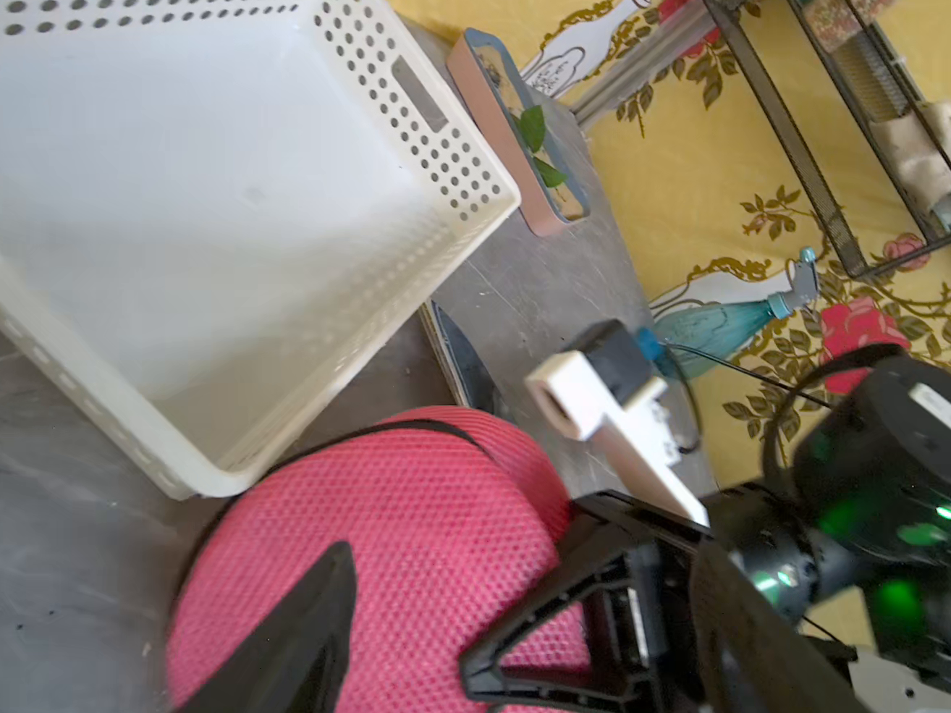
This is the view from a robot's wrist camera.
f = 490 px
In the pointing direction, the distance still to close between the jaws and the white basket @ (158, 128) is 26.5 cm.
In the wrist camera view, aligning the jaws with the white basket @ (158, 128) takes a move of 23.3 cm to the left and 3.6 cm up.
